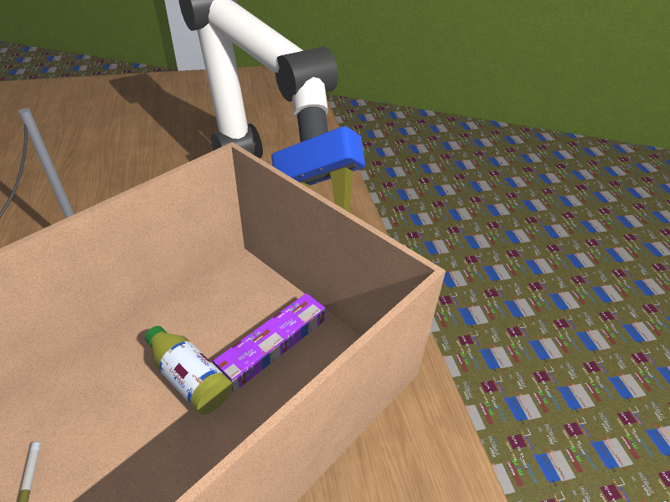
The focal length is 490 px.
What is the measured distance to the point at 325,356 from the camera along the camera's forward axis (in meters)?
0.746

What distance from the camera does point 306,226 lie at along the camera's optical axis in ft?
2.390

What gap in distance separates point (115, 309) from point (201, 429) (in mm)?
238

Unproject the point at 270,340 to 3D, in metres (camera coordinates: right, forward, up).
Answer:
(-0.094, 0.720, -0.132)

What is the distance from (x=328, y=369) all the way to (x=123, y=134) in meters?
0.966

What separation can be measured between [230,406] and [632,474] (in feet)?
4.340

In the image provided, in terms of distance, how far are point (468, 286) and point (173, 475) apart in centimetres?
152.5

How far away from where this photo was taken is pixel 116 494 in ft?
1.944

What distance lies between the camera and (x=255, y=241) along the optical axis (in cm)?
86.7

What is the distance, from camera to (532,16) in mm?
2515

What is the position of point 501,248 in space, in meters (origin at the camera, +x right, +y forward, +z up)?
(0.713, 2.111, 0.009)

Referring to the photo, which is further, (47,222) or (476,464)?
(47,222)

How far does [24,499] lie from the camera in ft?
1.892

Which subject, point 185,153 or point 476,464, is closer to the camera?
point 476,464

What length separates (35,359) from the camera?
689mm

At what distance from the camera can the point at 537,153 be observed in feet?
8.799

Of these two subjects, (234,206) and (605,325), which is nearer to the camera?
(234,206)
